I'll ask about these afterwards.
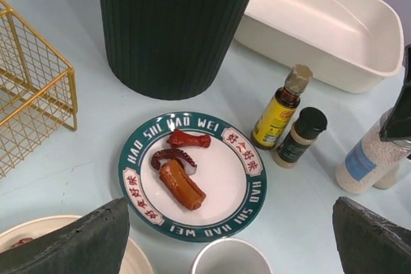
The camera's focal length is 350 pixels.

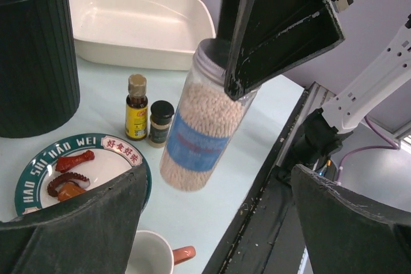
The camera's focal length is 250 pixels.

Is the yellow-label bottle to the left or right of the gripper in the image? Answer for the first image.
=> right
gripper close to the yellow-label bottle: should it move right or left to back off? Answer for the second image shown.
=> right
